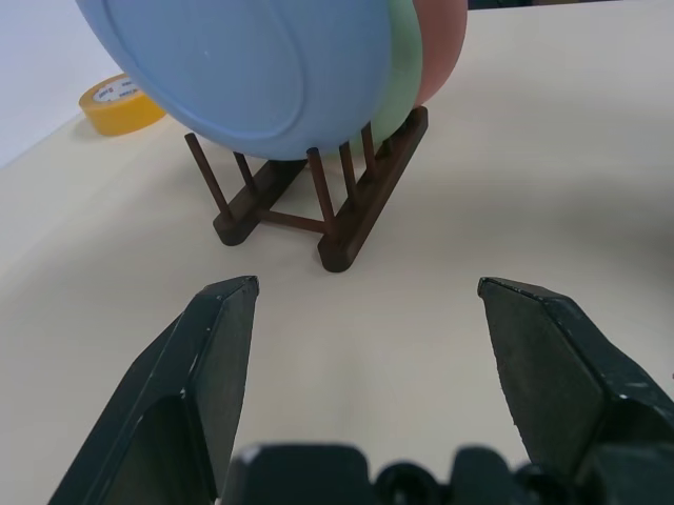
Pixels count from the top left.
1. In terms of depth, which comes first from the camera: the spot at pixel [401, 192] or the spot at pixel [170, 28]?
The spot at pixel [170, 28] is closer.
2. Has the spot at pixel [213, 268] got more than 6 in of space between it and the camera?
yes
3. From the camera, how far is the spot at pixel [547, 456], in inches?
Close to 2.8 in.
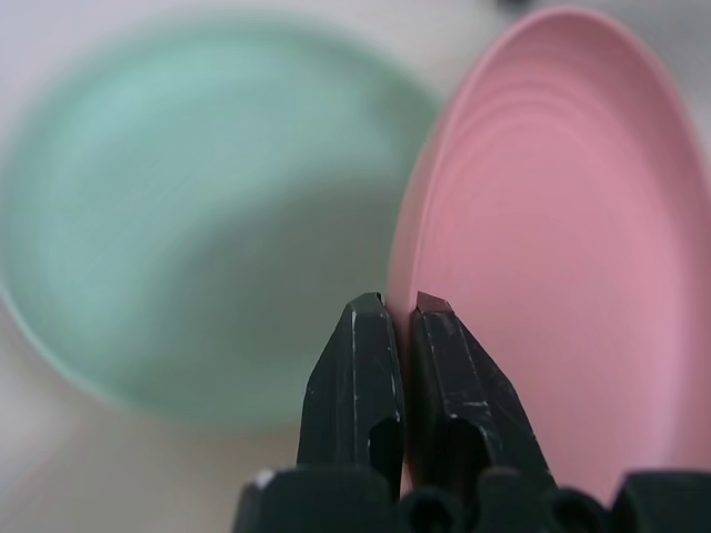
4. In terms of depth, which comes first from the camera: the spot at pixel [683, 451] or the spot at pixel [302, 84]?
The spot at pixel [683, 451] is closer.
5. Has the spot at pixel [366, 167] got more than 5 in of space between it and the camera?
yes
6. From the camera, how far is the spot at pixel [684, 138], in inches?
Close to 7.5 in.
